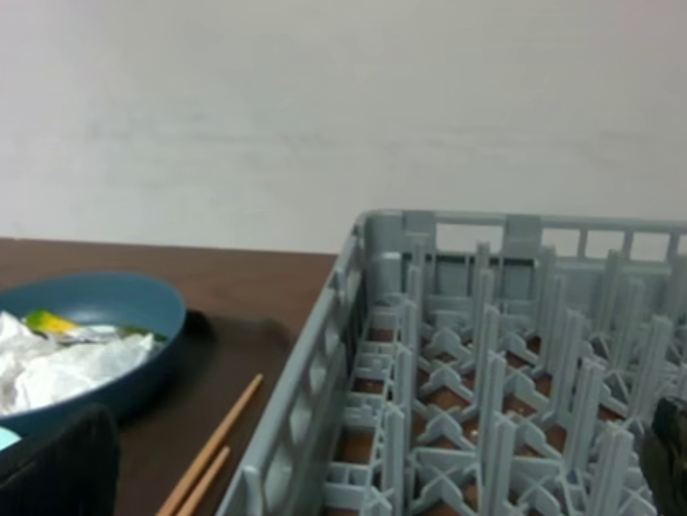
[request] What is the depth value of the point at (53, 132)?
[reply] 0.656 m
[request] Along the viewing direction, how far away is the point at (252, 27)?
[reply] 0.562 m
[request] Checking: how far is the point at (467, 393) from my camera right now?
[reply] 0.386 m
[request] The point at (374, 281) nearer to the lens than the point at (399, 193)? True or false?
[reply] true
[request] Depth reading at the point at (98, 137)?
[reply] 0.649 m
[request] distance camera the point at (356, 14)
[reply] 0.537 m
[request] I'd like to know the distance between the point at (399, 193) and the point at (98, 137).
[reply] 0.365 m
